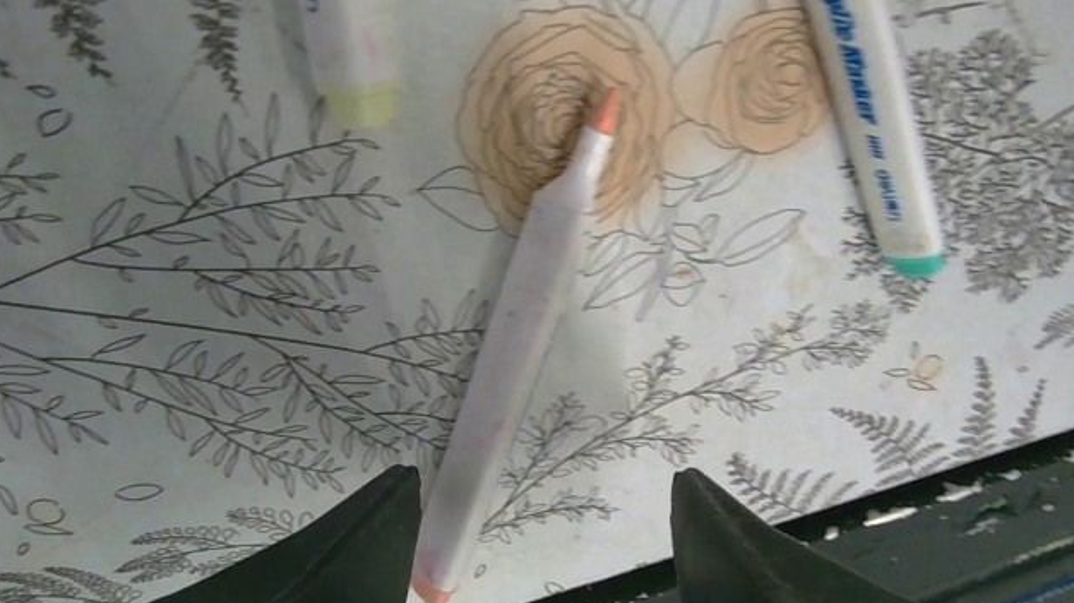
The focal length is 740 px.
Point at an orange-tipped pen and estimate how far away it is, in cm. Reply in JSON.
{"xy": [511, 365], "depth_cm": 15.0}
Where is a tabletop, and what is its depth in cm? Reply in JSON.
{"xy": [84, 314], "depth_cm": 12.3}
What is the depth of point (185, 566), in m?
0.153
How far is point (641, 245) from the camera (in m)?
0.147
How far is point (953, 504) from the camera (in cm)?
21.8
